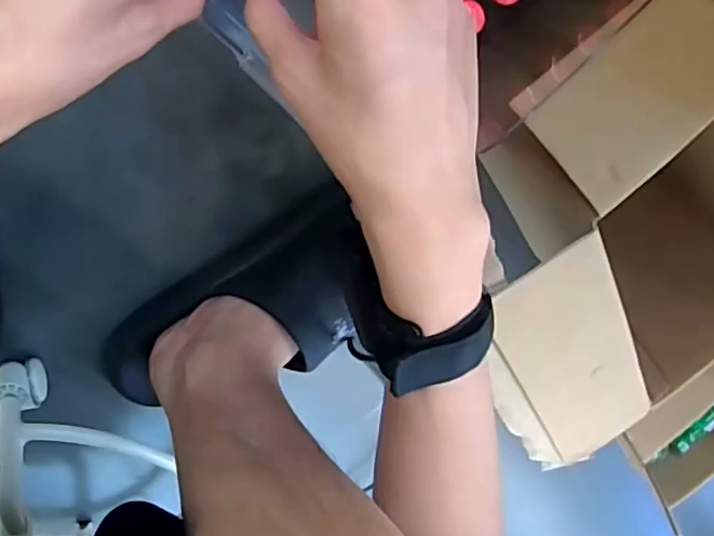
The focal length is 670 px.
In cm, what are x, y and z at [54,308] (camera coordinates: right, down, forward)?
(-24.4, 3.2, 49.8)

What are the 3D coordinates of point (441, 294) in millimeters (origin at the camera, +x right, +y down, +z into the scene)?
(37, 11, 287)

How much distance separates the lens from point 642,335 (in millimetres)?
485

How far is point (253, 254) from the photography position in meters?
0.490

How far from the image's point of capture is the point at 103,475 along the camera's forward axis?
0.708 meters

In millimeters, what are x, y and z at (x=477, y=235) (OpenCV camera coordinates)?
(55, -14, 296)

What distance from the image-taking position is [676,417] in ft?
1.709

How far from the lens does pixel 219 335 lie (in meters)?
0.444

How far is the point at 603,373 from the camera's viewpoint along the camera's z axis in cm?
42.3

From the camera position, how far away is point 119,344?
1.682ft

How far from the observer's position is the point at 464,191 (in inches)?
11.12

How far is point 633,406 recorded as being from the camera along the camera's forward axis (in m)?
0.461
